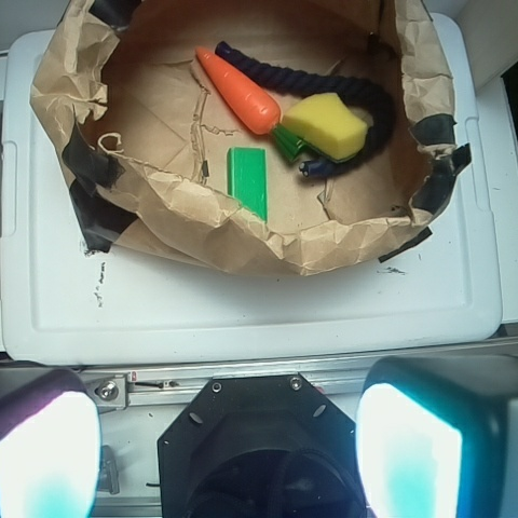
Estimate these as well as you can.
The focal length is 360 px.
Distance, the carrot seen at x=240, y=90 to the white lid seen at x=244, y=303 in centimeters? Round it. Don't use digits.
Seventeen centimetres.
How far should the jaws open to grab the carrot seen at x=240, y=90 in centimeters? Round it. Don't use digits.
Three centimetres.
